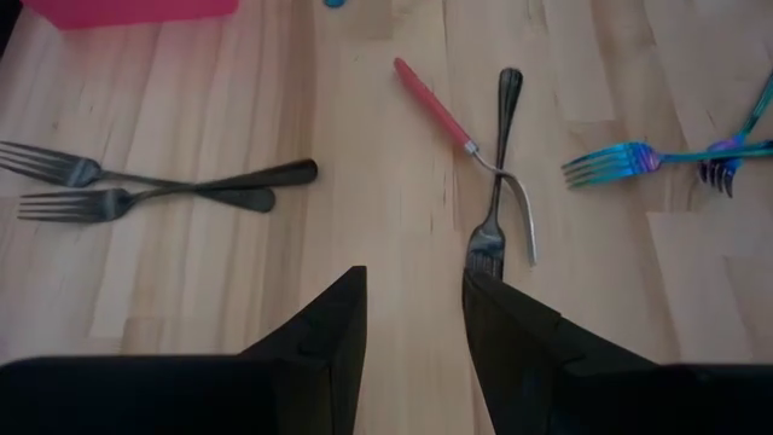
closer to TCP (the dark fork seen at x=92, y=206/the red-handled fork seen at x=414, y=85): red-handled fork
L/R of the dark grey utensil seen at x=57, y=168 w.r.t. gripper: left
horizontal and vertical end effector correction for the blue-cyan fork seen at x=629, y=158 (mm; use signs: + is right and up): [163, 2]
depth at the dark grey utensil seen at x=57, y=168 (mm): 298
the blue-cyan fork seen at x=629, y=158 ahead of fingertips along the approach axis (mm): 182
